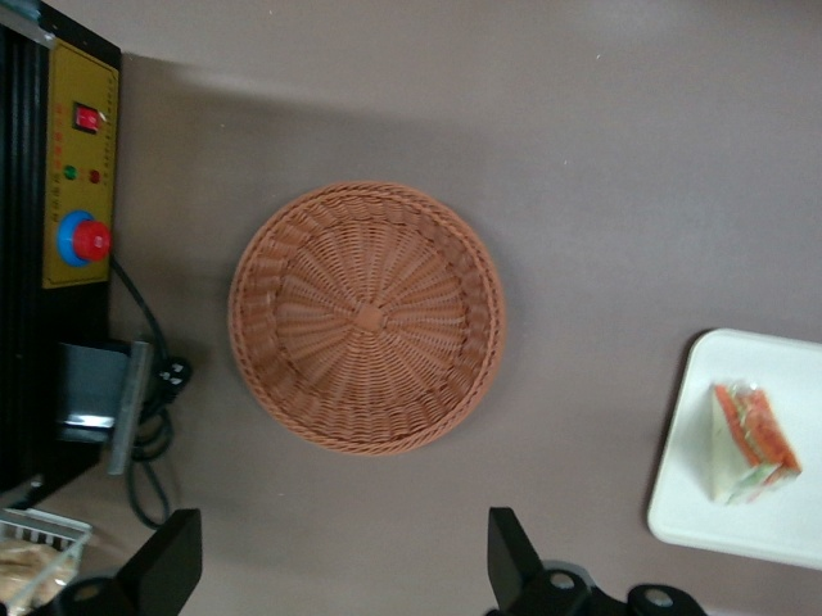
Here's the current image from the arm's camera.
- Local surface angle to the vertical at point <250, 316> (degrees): 29°
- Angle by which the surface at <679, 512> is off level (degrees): 1°
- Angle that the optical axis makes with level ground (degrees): 81°
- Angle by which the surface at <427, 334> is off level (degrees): 2°
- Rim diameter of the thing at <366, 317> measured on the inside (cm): 27.2 cm
